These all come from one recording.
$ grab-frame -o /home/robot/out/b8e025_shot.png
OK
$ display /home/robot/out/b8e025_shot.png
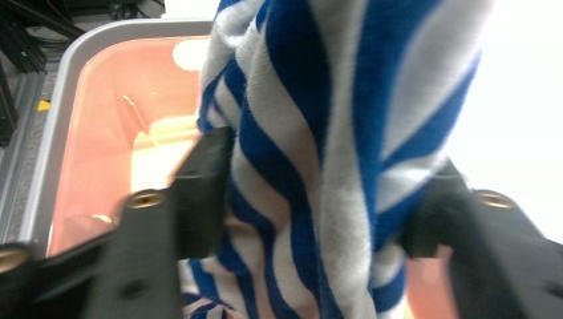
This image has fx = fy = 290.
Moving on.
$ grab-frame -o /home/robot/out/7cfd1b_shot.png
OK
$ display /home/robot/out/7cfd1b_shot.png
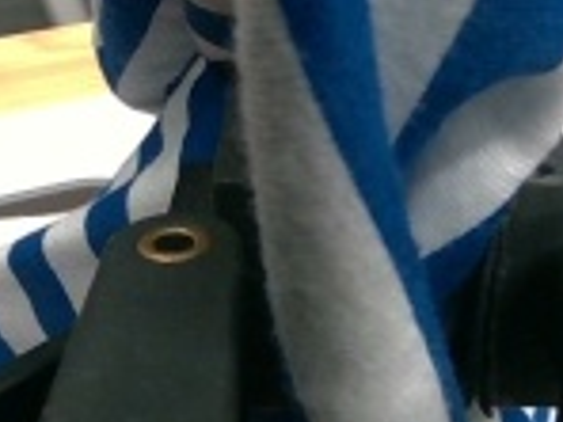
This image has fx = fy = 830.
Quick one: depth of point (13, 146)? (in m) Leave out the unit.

0.444

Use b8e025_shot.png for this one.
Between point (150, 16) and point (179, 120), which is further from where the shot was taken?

point (150, 16)

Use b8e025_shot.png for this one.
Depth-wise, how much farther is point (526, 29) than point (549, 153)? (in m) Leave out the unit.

0.122

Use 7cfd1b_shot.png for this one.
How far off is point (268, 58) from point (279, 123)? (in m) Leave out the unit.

0.005

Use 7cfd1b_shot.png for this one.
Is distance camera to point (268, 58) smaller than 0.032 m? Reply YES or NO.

NO

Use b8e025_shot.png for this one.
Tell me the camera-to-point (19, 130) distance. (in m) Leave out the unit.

1.036

